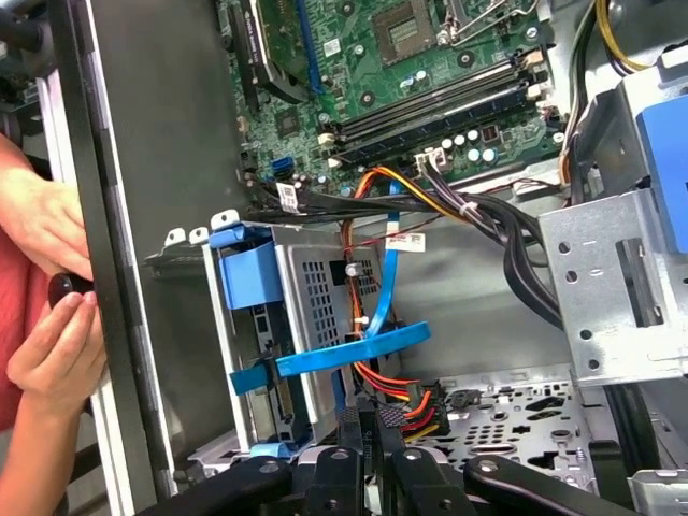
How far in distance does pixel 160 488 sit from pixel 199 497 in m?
0.15

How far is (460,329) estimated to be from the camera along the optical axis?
32.1cm

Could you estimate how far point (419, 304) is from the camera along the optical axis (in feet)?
1.09

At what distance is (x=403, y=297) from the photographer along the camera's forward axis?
1.111 ft

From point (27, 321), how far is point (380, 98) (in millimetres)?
615

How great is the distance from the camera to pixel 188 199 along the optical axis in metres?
0.29

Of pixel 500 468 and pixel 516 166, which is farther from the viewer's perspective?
pixel 516 166

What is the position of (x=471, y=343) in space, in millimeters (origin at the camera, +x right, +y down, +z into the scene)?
(97, 60, 318)

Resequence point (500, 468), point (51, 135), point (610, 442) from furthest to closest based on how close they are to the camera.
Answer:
point (51, 135) > point (610, 442) > point (500, 468)

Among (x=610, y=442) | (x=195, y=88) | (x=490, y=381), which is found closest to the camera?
(x=610, y=442)

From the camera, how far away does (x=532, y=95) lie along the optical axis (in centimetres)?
26.1

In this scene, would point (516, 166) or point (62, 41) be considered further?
point (516, 166)

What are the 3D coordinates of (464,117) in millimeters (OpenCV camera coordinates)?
(81, -95, 279)

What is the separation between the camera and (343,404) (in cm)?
23.3

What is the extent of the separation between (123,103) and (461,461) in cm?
26.5

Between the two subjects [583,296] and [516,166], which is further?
[516,166]

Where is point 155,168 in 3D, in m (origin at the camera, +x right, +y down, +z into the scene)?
(-0.116, -0.059, 0.265)

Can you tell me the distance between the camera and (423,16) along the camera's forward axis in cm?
30.7

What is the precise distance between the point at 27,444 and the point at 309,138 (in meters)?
0.48

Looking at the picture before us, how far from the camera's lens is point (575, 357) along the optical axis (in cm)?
14.5

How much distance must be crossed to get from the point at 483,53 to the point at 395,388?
232 mm

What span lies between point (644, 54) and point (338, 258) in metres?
0.23

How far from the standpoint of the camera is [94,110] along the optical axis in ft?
0.76
